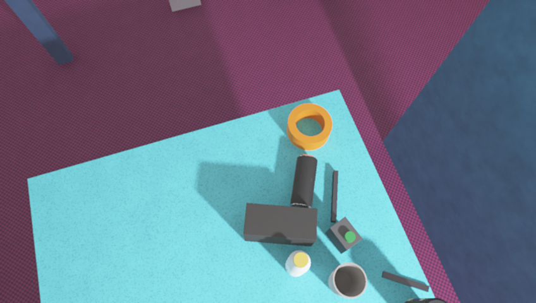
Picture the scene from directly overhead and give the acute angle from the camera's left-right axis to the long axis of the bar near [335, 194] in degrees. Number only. 84
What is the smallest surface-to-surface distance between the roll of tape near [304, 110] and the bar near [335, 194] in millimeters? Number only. 75
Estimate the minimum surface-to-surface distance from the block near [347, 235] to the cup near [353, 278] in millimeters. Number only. 31
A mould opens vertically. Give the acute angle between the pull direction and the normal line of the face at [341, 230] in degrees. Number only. 0
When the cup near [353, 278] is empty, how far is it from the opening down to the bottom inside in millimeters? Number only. 100
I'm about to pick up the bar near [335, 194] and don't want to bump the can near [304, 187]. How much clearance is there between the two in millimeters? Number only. 45
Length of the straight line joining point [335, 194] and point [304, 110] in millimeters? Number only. 232
